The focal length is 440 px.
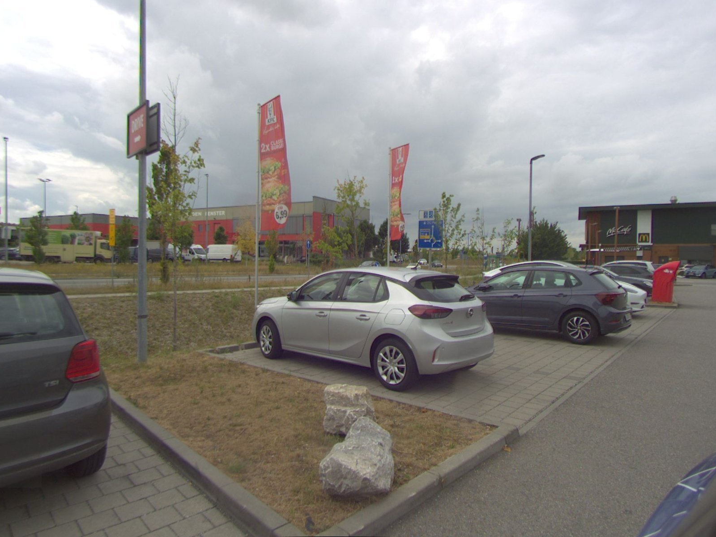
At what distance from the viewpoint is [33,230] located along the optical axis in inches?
1470

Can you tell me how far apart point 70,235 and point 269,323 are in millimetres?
44374

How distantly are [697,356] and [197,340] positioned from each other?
12.2 meters

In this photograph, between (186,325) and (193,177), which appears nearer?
(193,177)

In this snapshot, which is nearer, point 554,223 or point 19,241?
point 19,241

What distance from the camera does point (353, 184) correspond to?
16.5 meters

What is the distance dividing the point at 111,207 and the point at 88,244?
29.8m

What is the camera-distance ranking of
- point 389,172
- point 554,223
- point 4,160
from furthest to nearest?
point 554,223
point 4,160
point 389,172

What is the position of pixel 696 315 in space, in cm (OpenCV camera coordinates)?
(950, 127, 1307)

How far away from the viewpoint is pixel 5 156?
3608 cm

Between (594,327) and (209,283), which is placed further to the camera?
(209,283)

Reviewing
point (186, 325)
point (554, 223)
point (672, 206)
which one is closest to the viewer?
point (186, 325)

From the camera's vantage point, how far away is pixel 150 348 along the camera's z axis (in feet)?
40.8

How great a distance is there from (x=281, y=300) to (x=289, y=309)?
0.36 metres

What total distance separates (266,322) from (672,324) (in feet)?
32.5

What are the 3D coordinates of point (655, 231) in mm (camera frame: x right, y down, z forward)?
(41272, -5018, 64153)

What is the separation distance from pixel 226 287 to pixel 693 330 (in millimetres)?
17339

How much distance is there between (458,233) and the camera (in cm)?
2241

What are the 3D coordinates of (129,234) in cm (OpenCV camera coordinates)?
(-2318, -333, 4390)

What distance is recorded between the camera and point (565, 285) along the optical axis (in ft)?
29.1

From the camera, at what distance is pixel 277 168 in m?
14.1

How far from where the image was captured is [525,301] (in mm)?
9301

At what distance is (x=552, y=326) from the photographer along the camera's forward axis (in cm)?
904
